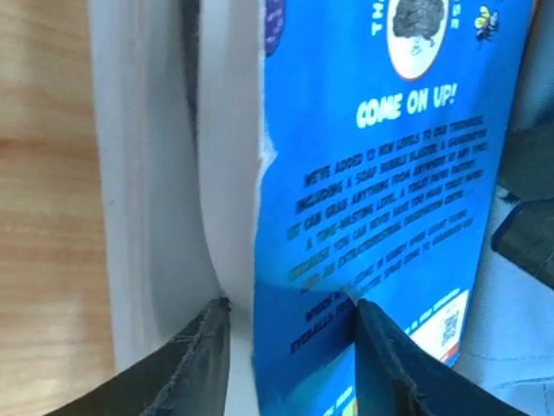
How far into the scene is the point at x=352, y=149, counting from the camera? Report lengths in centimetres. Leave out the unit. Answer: 13.3
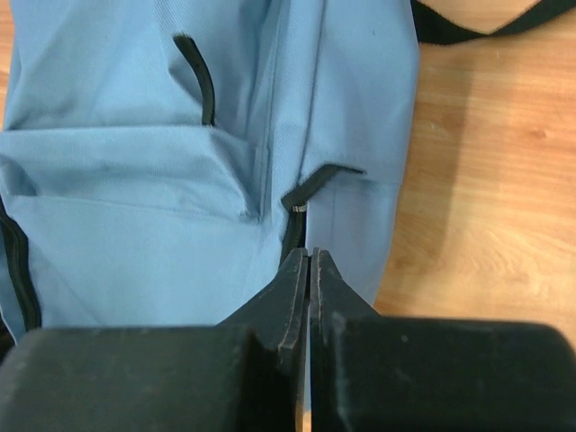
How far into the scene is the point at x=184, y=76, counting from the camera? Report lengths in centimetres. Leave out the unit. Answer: 21.6
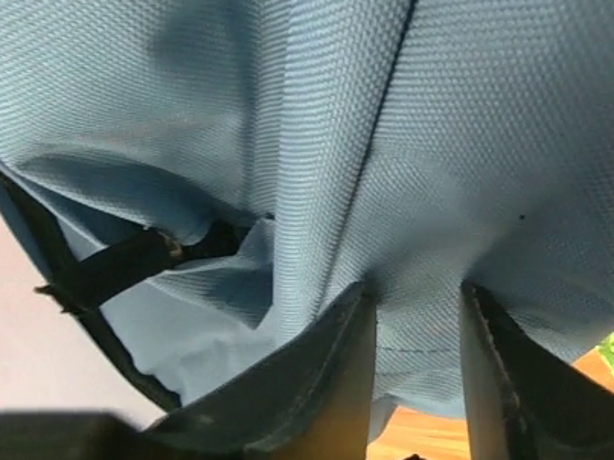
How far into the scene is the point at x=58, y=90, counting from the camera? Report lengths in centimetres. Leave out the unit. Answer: 13.1
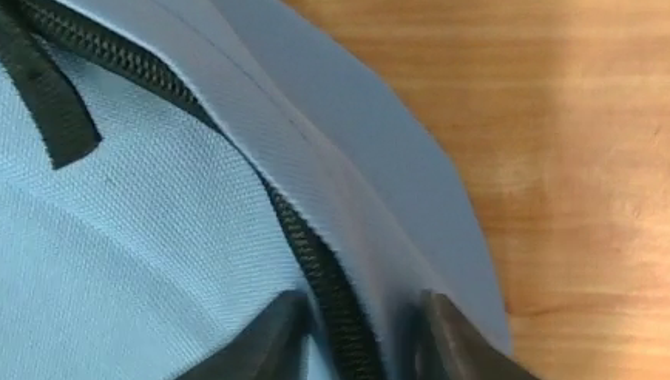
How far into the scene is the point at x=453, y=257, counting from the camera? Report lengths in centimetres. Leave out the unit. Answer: 17.1
